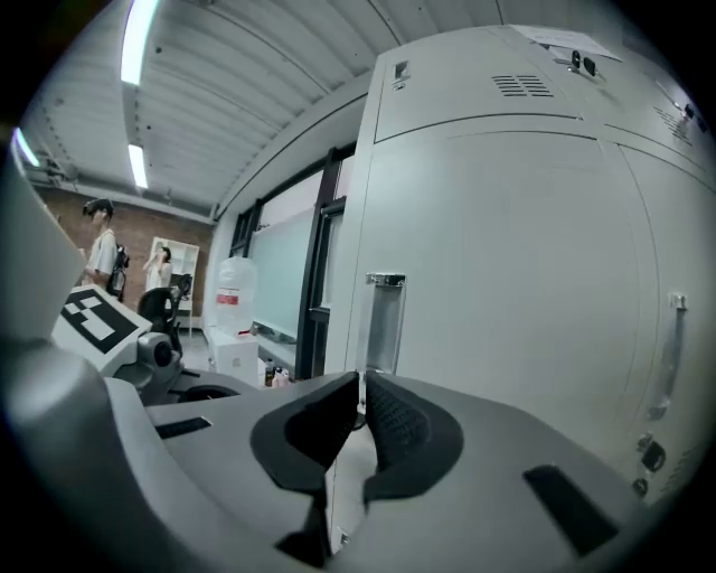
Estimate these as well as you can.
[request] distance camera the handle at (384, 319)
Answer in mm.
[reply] 153 millimeters
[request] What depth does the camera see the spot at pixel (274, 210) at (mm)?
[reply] 2077 millimeters
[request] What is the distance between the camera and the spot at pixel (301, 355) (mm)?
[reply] 1272 millimeters
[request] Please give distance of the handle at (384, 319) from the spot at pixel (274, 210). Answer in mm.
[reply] 2541 millimeters
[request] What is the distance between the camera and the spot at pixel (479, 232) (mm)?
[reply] 115 millimeters
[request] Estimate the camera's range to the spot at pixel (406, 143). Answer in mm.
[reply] 159 millimeters
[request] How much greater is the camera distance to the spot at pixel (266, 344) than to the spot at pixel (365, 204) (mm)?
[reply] 1706 millimeters
